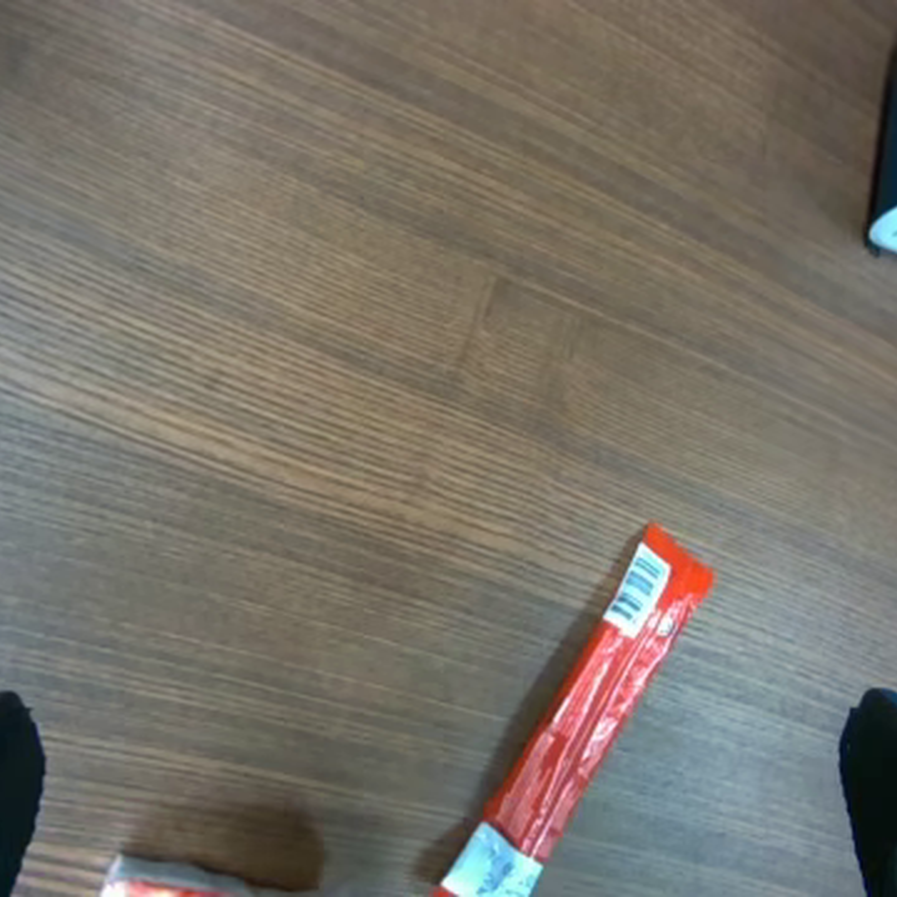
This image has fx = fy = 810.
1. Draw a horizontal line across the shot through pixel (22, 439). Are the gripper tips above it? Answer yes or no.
No.
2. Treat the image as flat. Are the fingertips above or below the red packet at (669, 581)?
Below.
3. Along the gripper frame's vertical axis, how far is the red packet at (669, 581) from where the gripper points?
Down: 11.0cm.
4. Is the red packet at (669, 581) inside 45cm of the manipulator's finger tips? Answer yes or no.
Yes.
